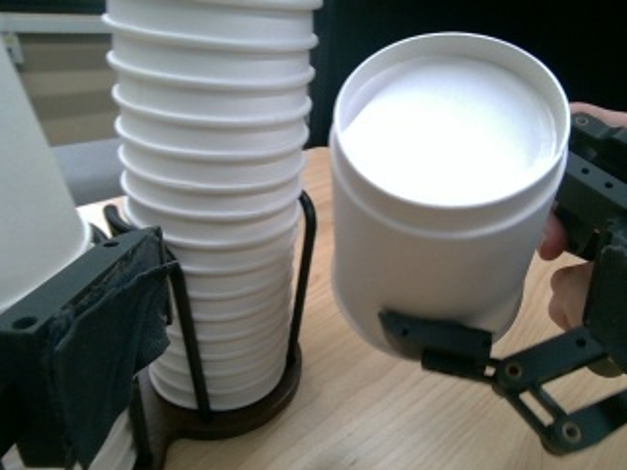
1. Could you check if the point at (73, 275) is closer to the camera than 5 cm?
Nope.
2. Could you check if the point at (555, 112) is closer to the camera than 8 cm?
Nope.
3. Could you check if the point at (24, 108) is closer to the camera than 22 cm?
Yep.
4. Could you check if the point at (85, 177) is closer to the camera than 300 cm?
Yep.
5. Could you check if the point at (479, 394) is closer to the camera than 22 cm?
Nope.
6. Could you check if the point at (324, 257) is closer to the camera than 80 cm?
Yep.
